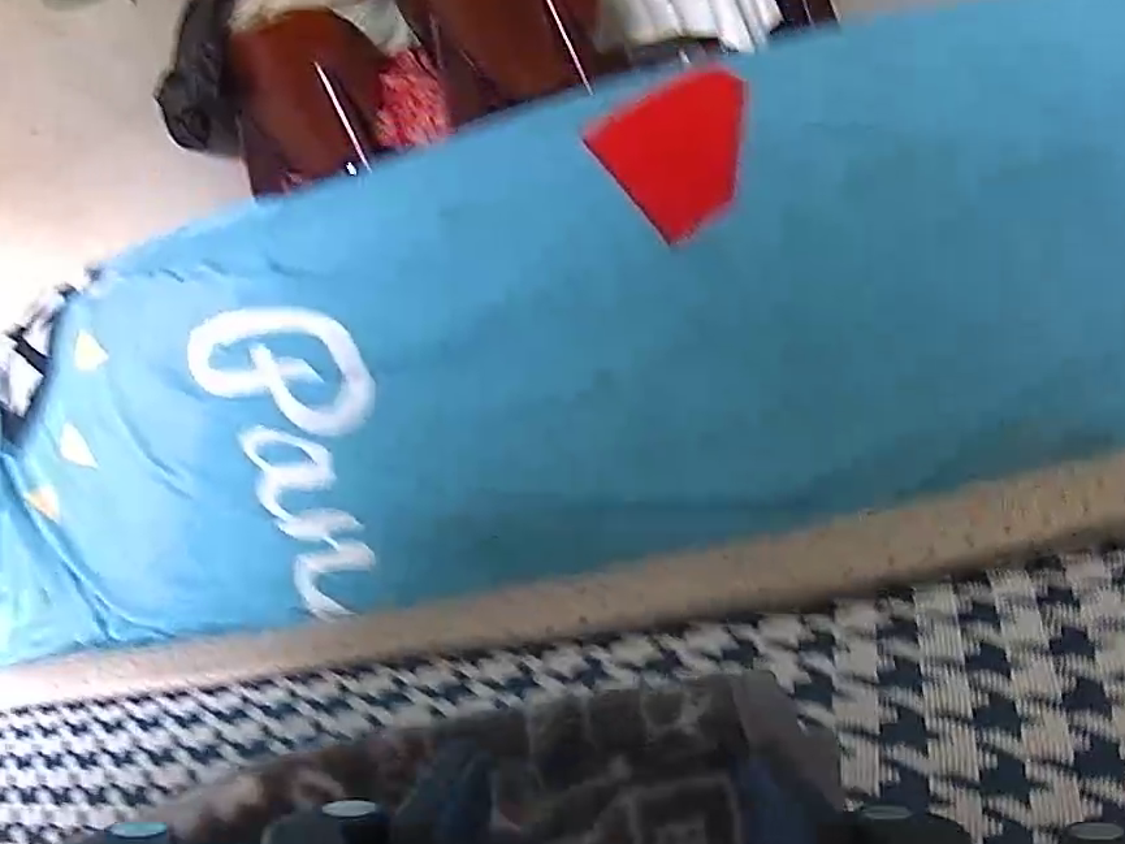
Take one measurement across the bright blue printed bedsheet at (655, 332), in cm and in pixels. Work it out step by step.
Physical span ≈ 16.4 cm
Endpoints: (604, 94), (702, 545)
Span in pixels = √((702 − 604)² + (545 − 94)²) = 462 px
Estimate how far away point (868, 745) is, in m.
0.244
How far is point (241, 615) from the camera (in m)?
0.399
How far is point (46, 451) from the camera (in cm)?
40.7
